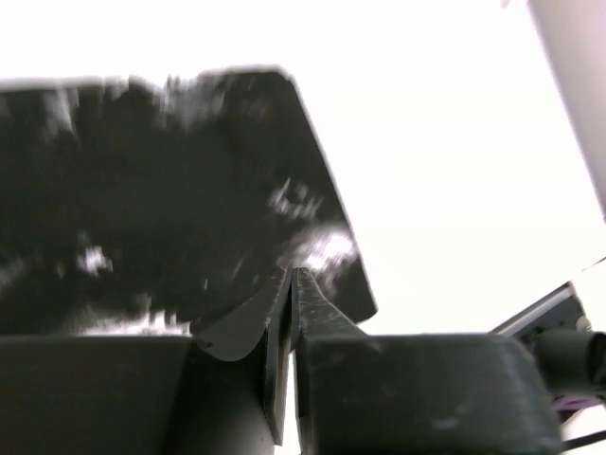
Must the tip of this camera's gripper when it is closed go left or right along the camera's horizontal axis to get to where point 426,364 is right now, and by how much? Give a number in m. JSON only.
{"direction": "right", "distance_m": 0.016}

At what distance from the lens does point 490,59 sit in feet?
1.512

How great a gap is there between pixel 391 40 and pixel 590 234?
0.368 m

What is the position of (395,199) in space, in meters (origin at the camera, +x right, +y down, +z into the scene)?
(0.084, -0.031, 0.348)

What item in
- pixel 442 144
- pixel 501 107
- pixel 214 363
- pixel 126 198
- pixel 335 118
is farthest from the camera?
pixel 501 107

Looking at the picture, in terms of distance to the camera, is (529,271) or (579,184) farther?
(579,184)

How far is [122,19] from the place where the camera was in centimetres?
26.5

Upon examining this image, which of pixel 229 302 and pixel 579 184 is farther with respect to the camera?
pixel 579 184

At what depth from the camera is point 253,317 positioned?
91 millimetres

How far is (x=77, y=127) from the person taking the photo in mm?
216

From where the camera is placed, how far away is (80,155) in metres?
0.214

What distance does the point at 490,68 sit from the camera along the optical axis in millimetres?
457

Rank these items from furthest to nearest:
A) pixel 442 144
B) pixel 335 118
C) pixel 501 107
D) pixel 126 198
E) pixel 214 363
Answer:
pixel 501 107 > pixel 442 144 > pixel 335 118 > pixel 126 198 > pixel 214 363

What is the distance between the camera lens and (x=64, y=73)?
0.241 meters

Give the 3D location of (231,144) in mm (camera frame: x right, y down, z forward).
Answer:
(-52, -63, 262)

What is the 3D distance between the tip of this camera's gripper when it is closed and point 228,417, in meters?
0.094

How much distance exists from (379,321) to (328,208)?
0.105m

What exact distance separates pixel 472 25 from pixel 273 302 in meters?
0.502

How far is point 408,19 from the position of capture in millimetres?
405

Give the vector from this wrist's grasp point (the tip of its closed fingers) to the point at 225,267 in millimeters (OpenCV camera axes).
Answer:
(-46, 7, 93)

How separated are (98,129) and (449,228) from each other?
1.029 ft

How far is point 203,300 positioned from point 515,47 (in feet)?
1.708

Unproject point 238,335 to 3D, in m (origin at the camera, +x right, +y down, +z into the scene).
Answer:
(-0.014, 0.022, 0.079)

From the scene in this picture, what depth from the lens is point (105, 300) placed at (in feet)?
0.681

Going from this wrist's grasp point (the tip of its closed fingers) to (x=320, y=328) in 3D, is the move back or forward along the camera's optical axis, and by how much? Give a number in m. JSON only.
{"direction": "back", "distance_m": 0.066}

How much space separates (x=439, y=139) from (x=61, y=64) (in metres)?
0.339
